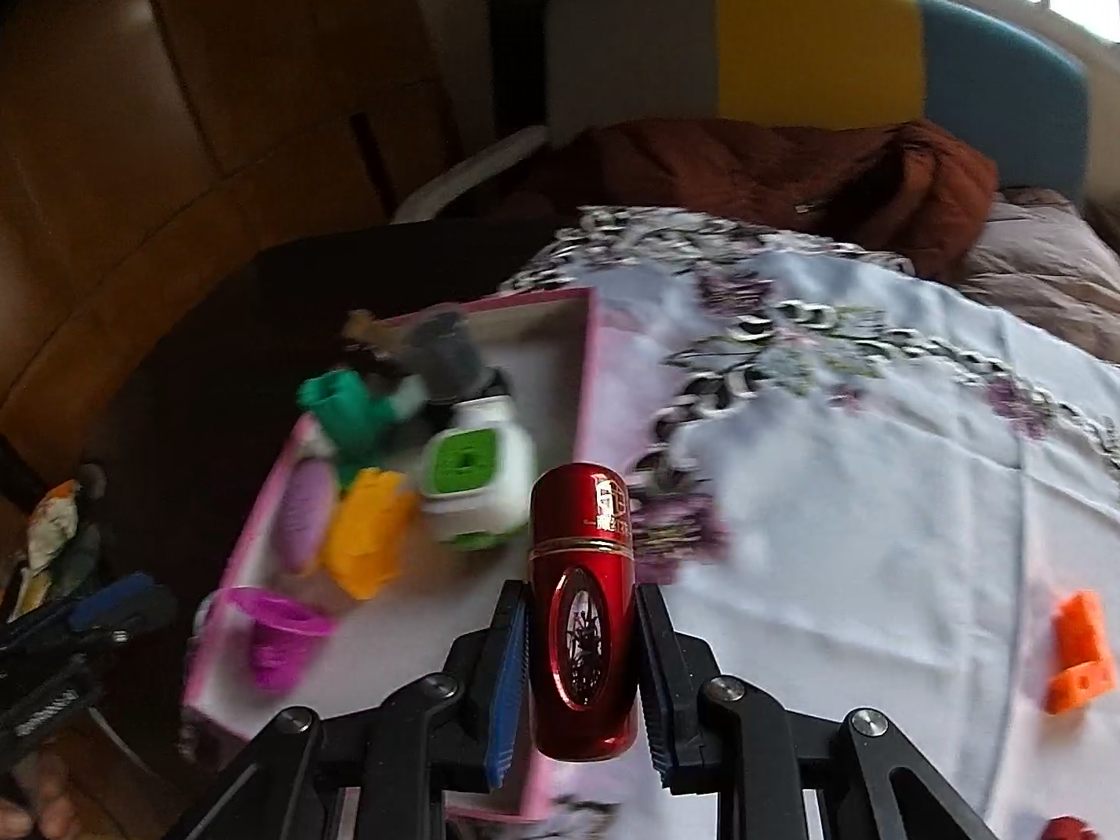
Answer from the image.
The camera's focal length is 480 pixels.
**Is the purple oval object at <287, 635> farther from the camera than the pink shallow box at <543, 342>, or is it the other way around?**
the pink shallow box

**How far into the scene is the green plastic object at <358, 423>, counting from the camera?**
256 millimetres

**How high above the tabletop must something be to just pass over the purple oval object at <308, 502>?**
29 millimetres

